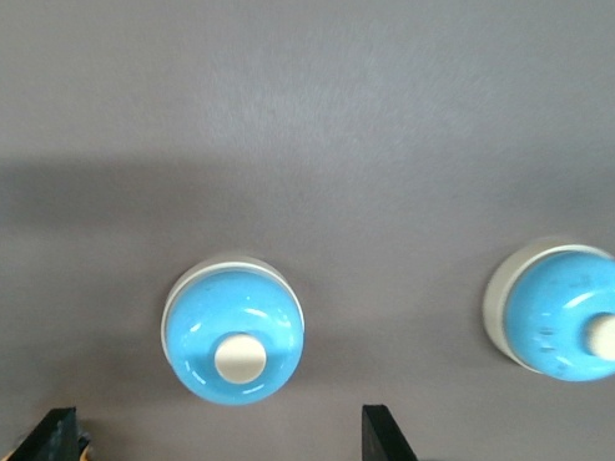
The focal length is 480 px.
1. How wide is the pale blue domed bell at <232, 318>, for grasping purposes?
Roughly 5.8 cm
